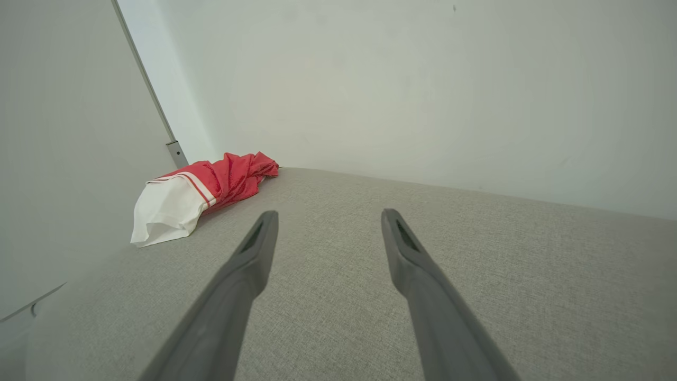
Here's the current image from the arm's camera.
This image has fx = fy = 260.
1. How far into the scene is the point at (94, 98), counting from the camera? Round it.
around 77 centimetres
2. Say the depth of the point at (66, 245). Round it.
around 77 centimetres
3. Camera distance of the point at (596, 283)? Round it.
around 19 centimetres
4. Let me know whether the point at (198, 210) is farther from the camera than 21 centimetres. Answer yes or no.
yes
